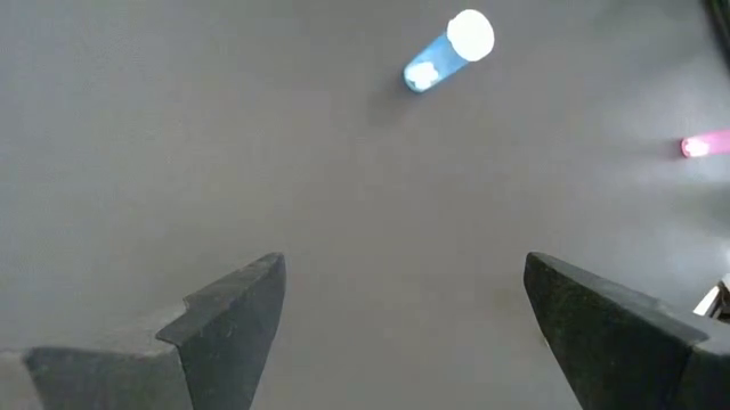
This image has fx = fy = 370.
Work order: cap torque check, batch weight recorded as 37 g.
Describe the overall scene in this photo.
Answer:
A plain grey surface fills most of the view, with two dark gripper jaws reaching in from the bottom corners. A small blue cylindrical object with a white round end lies near the top, and part of a pink object shows at the right edge. Other dark items are only partly visible along the right side.
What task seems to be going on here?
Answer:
The open gripper seems to be getting ready to pick up a small object from the surface.
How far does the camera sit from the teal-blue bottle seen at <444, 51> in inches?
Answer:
8.4 in
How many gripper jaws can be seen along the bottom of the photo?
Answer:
Two gripper jaws can be seen.
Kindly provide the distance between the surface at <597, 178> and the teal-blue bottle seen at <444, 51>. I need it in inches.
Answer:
8.3 in
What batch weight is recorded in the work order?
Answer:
The recorded batch weight is 37 g.
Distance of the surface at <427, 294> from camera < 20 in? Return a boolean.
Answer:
True
